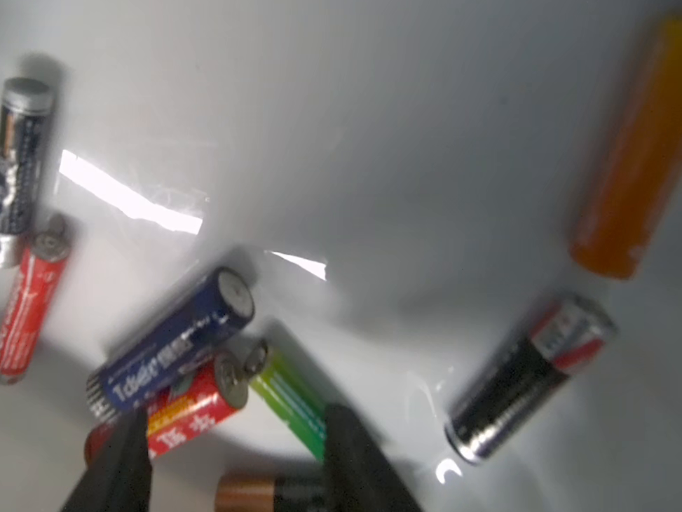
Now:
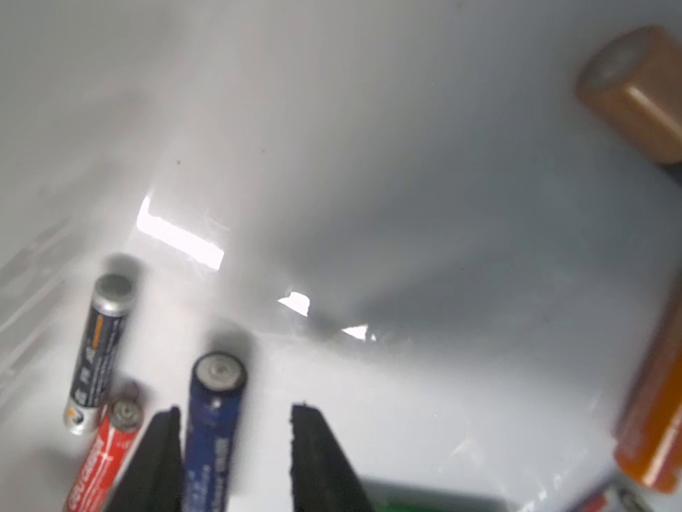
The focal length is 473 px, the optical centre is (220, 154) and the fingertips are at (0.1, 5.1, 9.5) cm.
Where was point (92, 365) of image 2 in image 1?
[6, 178]
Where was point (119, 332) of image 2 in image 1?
[35, 139]
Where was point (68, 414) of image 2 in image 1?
out of view
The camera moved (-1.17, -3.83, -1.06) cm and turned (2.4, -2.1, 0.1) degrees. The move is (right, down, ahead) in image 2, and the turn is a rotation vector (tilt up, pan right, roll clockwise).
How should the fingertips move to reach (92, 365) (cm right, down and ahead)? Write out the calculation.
Match in image 1: (6, 178)
Lens distortion: small, but non-square pixels can throw off triangulation
Depth by eye ≈ 11.5 cm
Right of the camera ≈ -3.1 cm
Down from the camera ≈ 4.8 cm
From the fingertips = (right, down, depth) − fingertips = (-3.1, 4.8, 11.5) − (0.1, 5.1, 9.5) = (-3.2, -0.3, 2.0) cm
Would closing now pinch that exact spot? no
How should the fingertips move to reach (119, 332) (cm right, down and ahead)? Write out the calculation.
Match in image 1: (35, 139)
Lens distortion: small, but non-square pixels can throw off triangulation
Depth by eye ≈ 11.4 cm
Right of the camera ≈ -2.5 cm
Down from the camera ≈ 4.0 cm
From the fingertips = (right, down, depth) − fingertips = (-2.5, 4.0, 11.4) − (0.1, 5.1, 9.5) = (-2.6, -1.1, 1.9) cm
Would closing now pinch that exact spot? no
